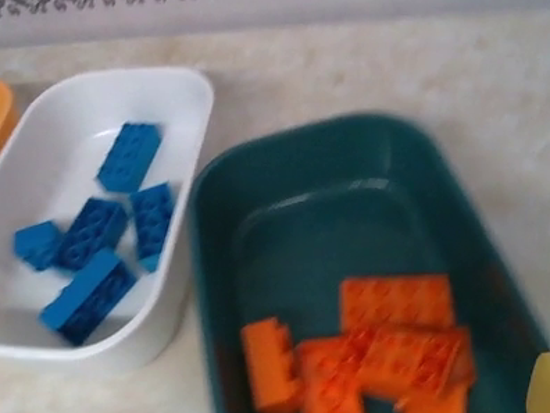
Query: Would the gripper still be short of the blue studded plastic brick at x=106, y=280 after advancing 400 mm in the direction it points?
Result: no
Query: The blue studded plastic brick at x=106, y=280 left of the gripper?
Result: yes
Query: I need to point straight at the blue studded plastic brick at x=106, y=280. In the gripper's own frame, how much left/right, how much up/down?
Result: 104 mm to the left and 154 mm down
